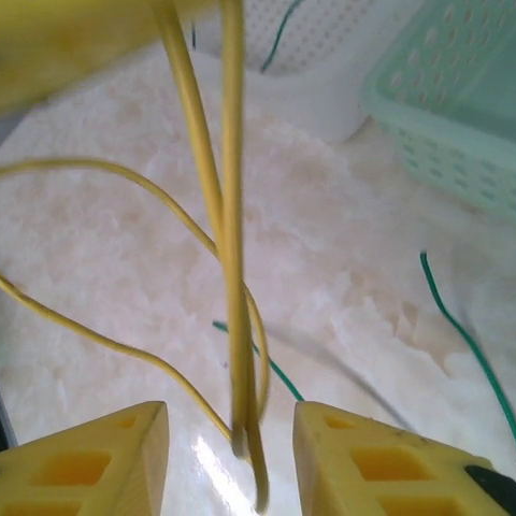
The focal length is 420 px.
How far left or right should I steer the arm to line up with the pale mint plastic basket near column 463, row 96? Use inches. 6.0 inches to the right, more or less.
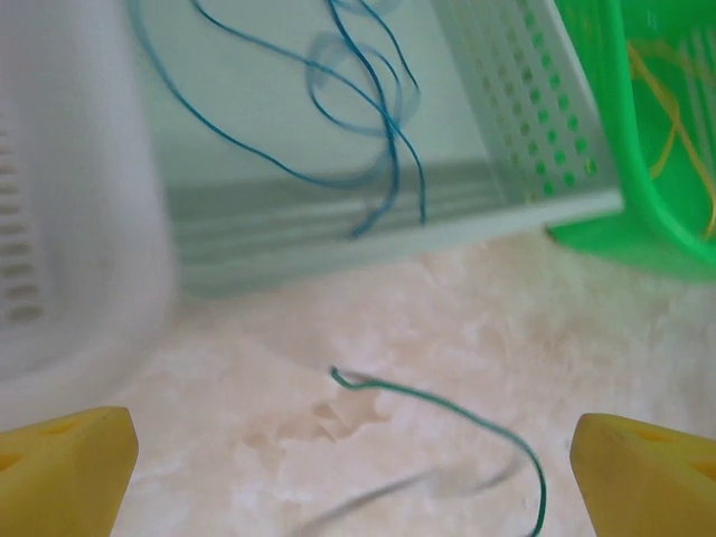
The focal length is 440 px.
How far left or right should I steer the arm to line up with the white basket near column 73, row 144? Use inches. 3.7 inches to the left, more or less.
